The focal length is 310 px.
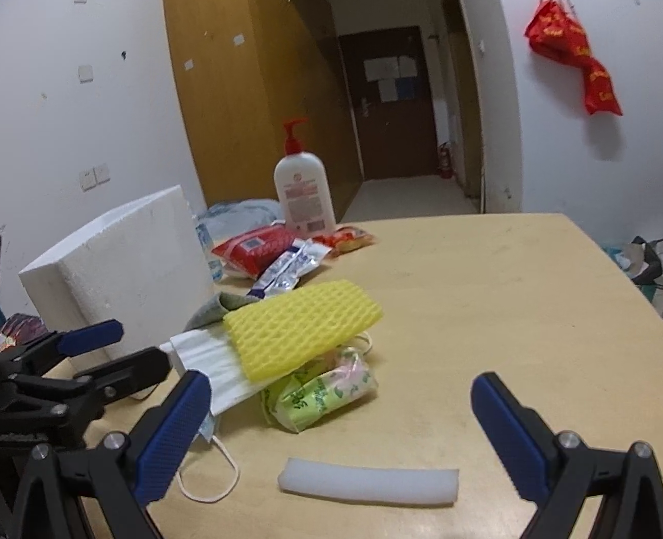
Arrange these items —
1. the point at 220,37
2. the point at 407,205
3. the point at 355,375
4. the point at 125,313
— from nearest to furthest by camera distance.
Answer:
the point at 355,375
the point at 125,313
the point at 220,37
the point at 407,205

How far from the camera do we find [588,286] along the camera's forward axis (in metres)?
0.266

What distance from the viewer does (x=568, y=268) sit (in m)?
0.305

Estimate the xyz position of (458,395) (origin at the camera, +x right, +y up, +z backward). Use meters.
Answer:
(0.093, -0.092, -0.203)

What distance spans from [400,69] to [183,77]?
2.842 metres

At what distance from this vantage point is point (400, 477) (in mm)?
149

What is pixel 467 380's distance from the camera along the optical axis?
0.700 ft

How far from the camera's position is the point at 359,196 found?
11.470 feet

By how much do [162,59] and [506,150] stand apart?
2.086 m

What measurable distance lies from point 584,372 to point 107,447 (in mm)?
293

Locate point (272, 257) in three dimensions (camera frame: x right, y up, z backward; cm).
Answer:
(-8.2, 1.7, -43.0)

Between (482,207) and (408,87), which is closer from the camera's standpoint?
(482,207)

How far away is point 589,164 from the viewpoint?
3.699 ft

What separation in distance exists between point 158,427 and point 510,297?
321mm

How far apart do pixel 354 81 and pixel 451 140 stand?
1.433 m

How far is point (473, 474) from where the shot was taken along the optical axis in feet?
0.476

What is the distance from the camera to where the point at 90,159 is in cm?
103.3

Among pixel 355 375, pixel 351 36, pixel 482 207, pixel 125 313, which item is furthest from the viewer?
pixel 351 36

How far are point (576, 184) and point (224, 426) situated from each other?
1.762 meters

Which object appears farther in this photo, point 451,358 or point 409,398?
point 451,358

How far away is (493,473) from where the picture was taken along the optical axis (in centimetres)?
14.1

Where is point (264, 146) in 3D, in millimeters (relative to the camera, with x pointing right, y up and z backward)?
(-380, 693, -1641)

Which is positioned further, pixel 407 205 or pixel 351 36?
pixel 351 36
